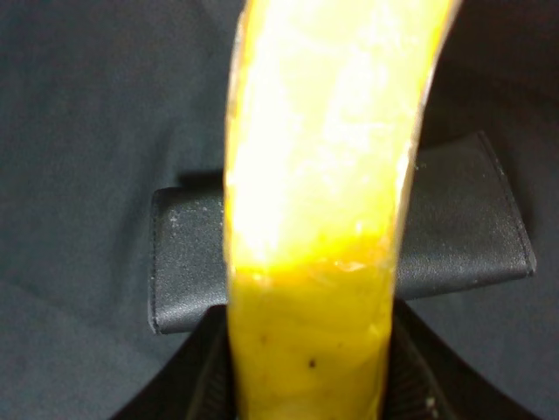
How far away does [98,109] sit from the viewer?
0.293m

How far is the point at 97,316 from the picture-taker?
0.301 meters

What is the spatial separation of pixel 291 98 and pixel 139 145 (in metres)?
0.220

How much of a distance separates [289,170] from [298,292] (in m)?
0.021

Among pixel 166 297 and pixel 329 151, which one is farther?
pixel 166 297

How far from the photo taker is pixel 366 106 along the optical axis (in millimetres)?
87

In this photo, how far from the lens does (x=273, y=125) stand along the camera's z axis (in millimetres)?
88

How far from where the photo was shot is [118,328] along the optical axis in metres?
0.300

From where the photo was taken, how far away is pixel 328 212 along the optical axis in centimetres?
8.9

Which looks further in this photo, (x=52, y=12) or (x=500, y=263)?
(x=52, y=12)

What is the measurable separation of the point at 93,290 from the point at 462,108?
0.223 m

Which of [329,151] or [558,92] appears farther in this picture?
[558,92]

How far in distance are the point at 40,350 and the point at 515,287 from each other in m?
0.263

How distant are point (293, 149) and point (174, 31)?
8.81 inches

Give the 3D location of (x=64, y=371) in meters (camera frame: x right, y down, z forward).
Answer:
(-0.122, 0.093, 0.304)

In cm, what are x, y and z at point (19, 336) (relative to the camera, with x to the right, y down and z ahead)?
(-14.7, 7.3, 30.5)

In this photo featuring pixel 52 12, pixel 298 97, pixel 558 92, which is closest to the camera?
pixel 298 97

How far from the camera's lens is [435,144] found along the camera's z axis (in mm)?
260

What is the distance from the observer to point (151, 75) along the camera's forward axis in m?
0.289

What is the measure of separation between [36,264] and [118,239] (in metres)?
0.050

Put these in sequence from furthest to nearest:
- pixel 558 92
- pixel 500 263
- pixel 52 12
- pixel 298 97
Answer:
pixel 52 12
pixel 558 92
pixel 500 263
pixel 298 97

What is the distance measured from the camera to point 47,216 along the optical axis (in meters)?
0.300

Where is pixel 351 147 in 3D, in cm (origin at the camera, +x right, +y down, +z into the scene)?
(1.2, -1.0, 8.7)
